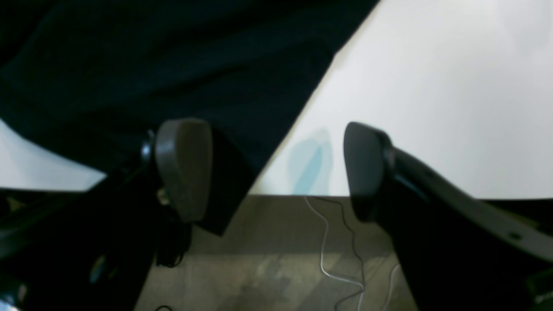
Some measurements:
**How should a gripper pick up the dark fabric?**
Pinch a loose edge gently.

**I need to know which of the spot near (173, 64) and the spot at pixel (269, 212) is farther from the camera. Tell me briefly.**
The spot at pixel (269, 212) sits farther back.

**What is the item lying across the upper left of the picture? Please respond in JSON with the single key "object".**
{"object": "dark cloth"}

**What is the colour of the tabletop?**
The tabletop is white.

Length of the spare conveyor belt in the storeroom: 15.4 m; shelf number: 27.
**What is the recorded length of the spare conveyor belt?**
The recorded length of the spare conveyor belt is 15.4 m.

**Which sits in front relative to the camera, the spot at pixel (440, 131) or the spot at pixel (178, 256)? Tell me briefly.**
The spot at pixel (440, 131) is nearer.

